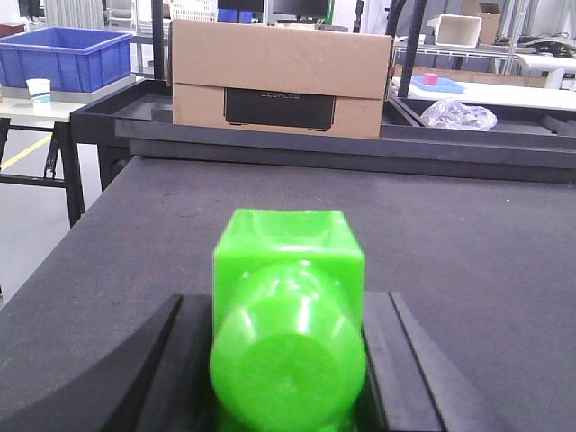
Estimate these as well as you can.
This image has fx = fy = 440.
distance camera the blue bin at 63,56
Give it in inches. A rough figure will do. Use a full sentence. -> Relative to the camera, the blue bin at 63,56 sits at a depth of 57in.
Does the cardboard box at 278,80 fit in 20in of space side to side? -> Yes
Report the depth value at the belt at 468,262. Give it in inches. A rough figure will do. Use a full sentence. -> From where the picture was taken, the belt at 468,262 is about 27in away.
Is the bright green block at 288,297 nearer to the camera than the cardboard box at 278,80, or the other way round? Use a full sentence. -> In this photo, of the cardboard box at 278,80 and the bright green block at 288,297, the one closer to the camera is the bright green block.
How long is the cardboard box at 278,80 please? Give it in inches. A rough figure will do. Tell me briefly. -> The length of the cardboard box at 278,80 is about 18in.
